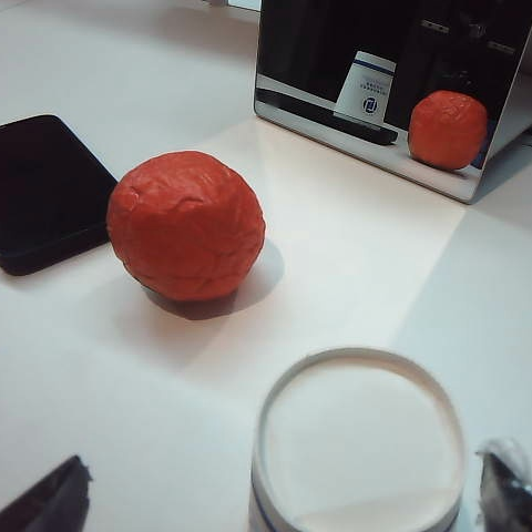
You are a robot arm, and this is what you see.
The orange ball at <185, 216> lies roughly 15.0 cm from the fingertips.
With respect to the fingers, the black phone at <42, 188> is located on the left.
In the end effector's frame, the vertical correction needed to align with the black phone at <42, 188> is 4.4 cm down.
